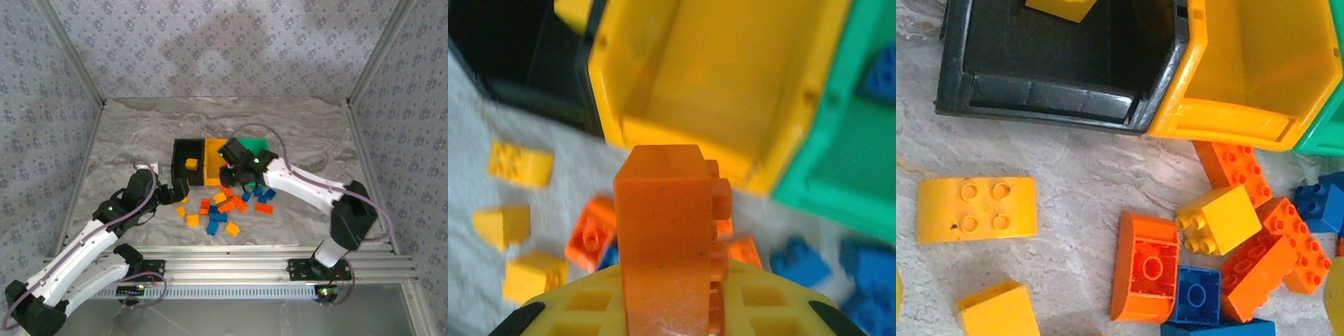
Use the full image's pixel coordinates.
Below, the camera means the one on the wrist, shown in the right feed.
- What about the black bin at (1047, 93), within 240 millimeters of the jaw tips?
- yes
